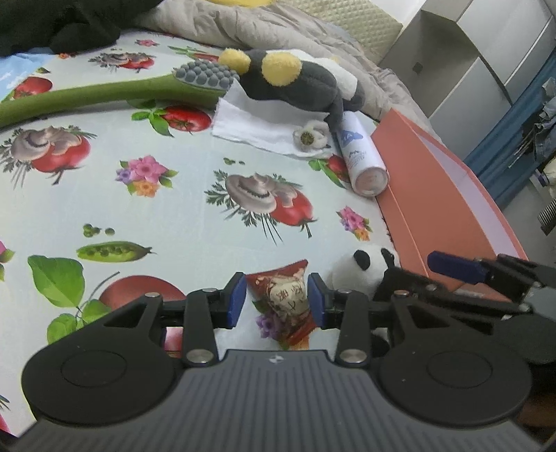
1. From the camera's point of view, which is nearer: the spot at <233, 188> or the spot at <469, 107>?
Pretty sure it's the spot at <233, 188>.
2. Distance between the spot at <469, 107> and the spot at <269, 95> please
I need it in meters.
Straight line: 2.107 metres.
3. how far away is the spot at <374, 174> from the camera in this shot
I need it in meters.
The camera is 0.356 metres from the spot at <374, 174>.
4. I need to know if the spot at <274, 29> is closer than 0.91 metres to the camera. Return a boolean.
True
